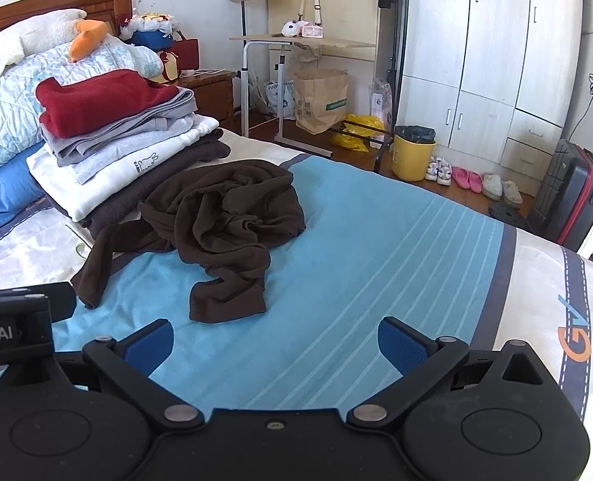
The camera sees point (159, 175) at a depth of fifty-three centimetres.
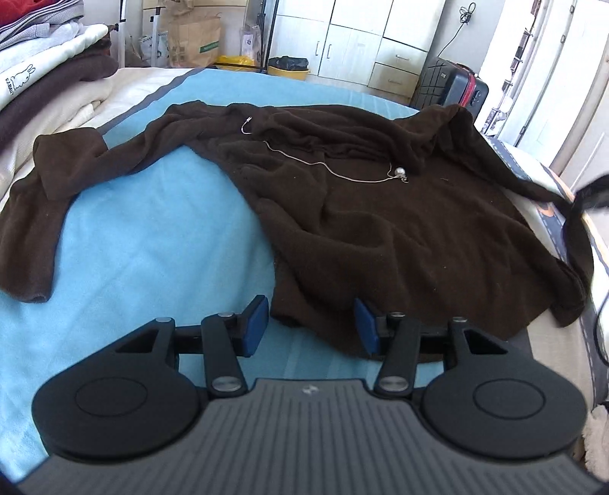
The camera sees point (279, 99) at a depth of forty-one centimetres.
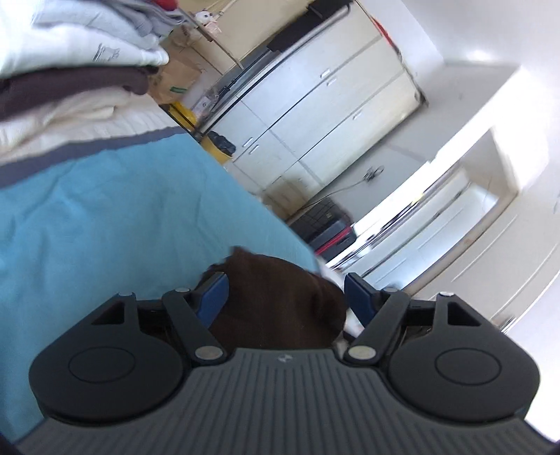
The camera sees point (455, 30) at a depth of one hundred fifty-nine centimetres.
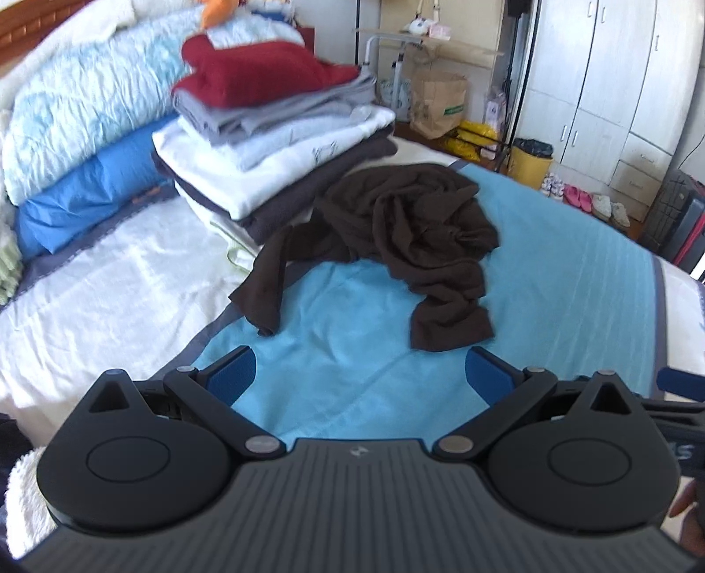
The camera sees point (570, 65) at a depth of one hundred twenty-two centimetres.
